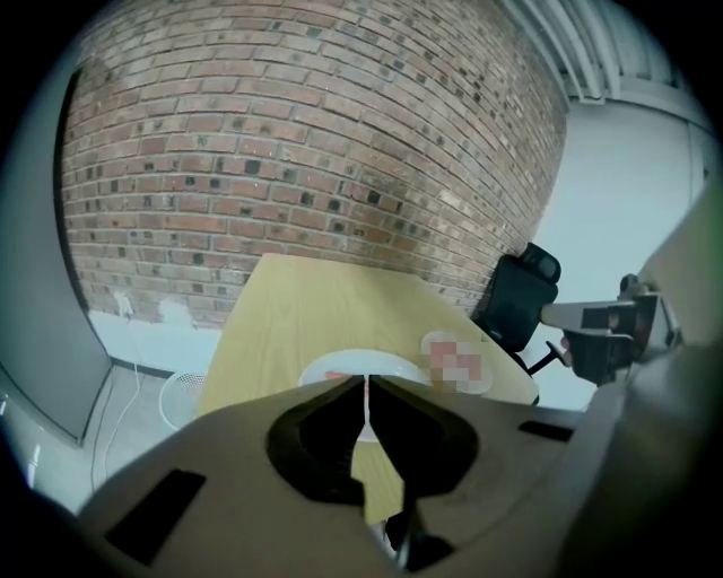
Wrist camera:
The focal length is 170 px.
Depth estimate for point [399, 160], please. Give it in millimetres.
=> I'd estimate 477 millimetres.
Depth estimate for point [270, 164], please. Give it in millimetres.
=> I'd estimate 376 millimetres.
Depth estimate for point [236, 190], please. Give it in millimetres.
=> I'd estimate 378 millimetres.
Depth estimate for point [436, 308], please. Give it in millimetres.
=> I'd estimate 489 millimetres.
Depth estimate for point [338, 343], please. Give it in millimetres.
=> I'd estimate 265 millimetres.
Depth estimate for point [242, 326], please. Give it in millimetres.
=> I'd estimate 230 millimetres.
